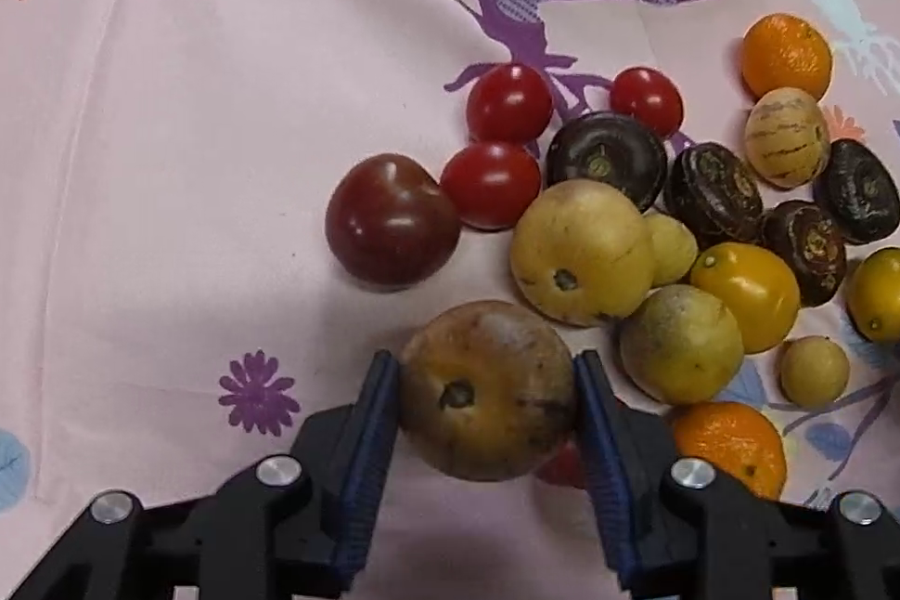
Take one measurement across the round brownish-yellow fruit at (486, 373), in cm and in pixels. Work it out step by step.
Real size ≈ 4.0 cm
Edges: (481, 300), (494, 481)
Size in the image = sqrt((494 - 481)^2 + (481 - 300)^2) = 181 px
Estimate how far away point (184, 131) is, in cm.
19.0
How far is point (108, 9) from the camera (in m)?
0.203
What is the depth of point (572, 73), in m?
0.231
